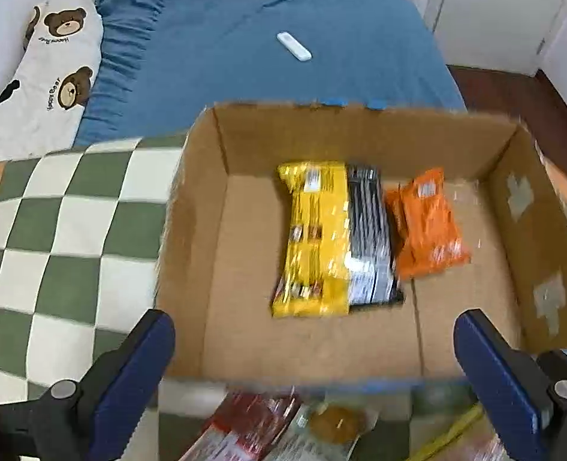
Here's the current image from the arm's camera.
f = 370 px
Identify the one closer to the camera: the spot at pixel (x=205, y=342) or the spot at pixel (x=237, y=217).
Pretty sure it's the spot at pixel (x=205, y=342).
Identify the one closer to the camera: the spot at pixel (x=371, y=28) or the spot at pixel (x=18, y=294).
Pretty sure it's the spot at pixel (x=18, y=294).
I'd like the distance from the camera to the spot at pixel (x=247, y=151).
41.9 centimeters.
Depth to the spot at pixel (x=414, y=276), please.
Around 37.7 centimeters.
